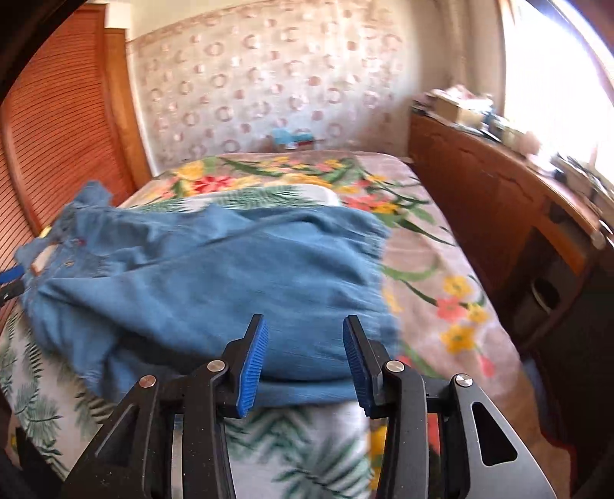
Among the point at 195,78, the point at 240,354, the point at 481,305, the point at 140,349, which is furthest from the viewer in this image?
the point at 195,78

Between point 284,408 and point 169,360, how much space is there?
7.6 cm

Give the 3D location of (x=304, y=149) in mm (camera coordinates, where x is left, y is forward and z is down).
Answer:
(13, 1577, -831)

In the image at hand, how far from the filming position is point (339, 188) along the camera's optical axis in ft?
2.84

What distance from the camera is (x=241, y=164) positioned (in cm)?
113.1

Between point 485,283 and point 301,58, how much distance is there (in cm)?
186.5

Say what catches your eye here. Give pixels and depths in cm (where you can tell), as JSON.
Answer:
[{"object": "floral blanket", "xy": [433, 268], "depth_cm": 53.8}, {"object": "slatted wooden panel", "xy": [57, 134]}, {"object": "low cabinet", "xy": [479, 199], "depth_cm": 93.0}]

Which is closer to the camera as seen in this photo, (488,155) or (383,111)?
(488,155)

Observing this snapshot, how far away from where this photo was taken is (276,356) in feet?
0.41

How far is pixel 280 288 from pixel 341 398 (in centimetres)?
7.9

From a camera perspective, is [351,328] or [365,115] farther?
[365,115]

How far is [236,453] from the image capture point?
0.332ft

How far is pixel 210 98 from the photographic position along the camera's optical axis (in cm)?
143.2

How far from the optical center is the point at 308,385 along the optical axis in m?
0.12

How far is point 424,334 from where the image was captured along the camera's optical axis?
40.6cm

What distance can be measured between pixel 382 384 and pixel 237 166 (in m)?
1.23

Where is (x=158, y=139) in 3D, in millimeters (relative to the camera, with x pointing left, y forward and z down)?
(1307, 1604, -1113)

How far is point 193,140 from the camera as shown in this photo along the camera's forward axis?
1.66 m
